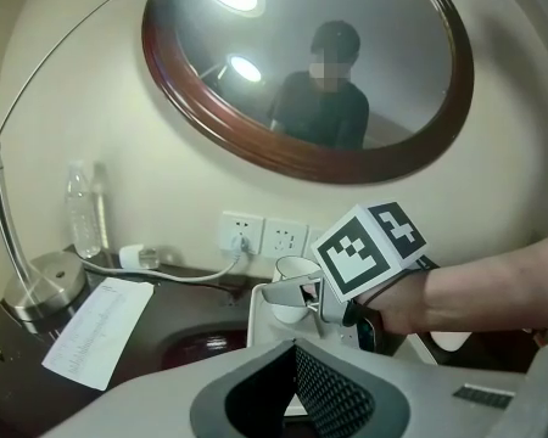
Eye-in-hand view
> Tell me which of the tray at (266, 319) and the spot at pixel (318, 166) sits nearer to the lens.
the tray at (266, 319)
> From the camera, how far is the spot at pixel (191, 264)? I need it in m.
0.419 metres
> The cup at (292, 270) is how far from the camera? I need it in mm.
282 millimetres
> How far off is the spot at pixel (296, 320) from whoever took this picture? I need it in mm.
271 millimetres
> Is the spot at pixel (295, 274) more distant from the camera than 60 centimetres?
no
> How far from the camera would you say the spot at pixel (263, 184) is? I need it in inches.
14.9 inches
